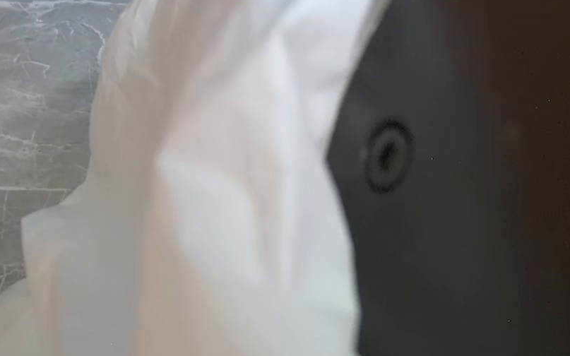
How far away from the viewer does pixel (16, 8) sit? Around 36.4 centimetres.
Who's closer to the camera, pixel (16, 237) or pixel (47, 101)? Pixel (16, 237).
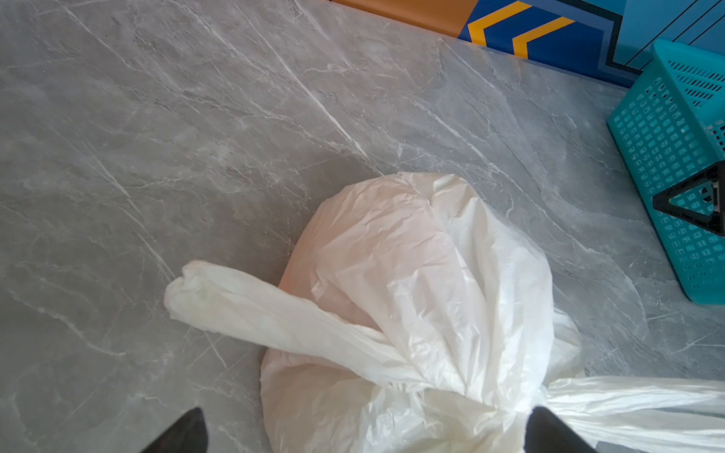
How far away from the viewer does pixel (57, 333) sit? Around 22.3 centimetres.
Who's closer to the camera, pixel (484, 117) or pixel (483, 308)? Pixel (483, 308).
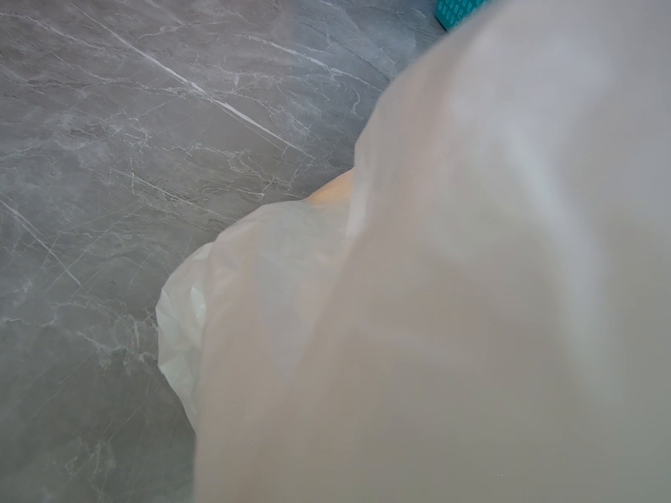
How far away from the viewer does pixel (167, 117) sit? Around 28.7 centimetres.
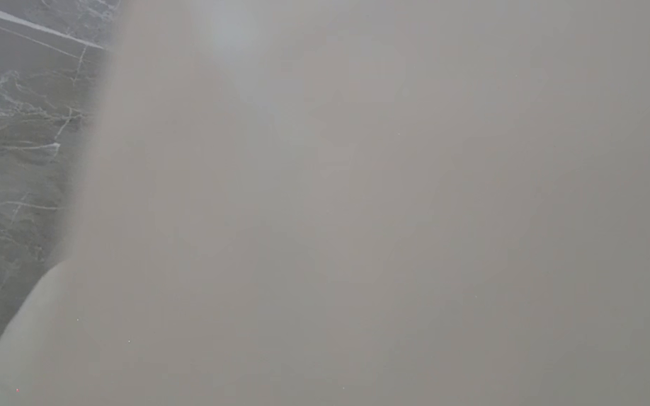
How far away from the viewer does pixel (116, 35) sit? Around 30.2 centimetres.
